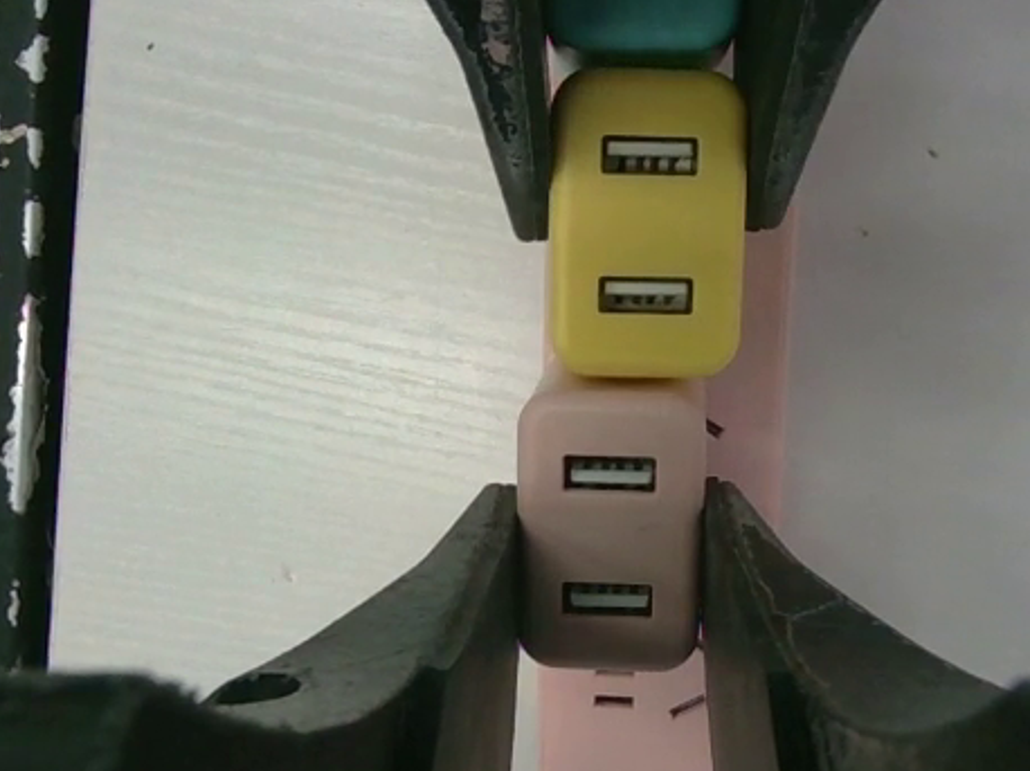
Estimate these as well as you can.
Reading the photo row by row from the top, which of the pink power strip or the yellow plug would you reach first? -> the yellow plug
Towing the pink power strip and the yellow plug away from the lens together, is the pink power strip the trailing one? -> no
